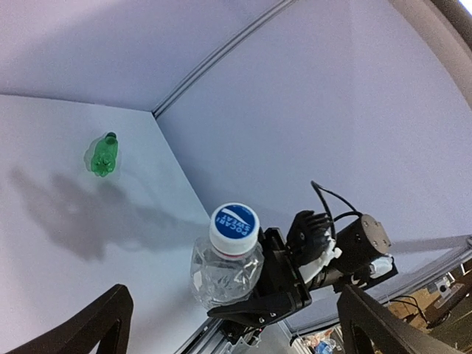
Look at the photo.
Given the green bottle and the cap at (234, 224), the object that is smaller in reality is the cap.
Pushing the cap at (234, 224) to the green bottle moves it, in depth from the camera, farther
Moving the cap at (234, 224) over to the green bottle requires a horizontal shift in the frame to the left.
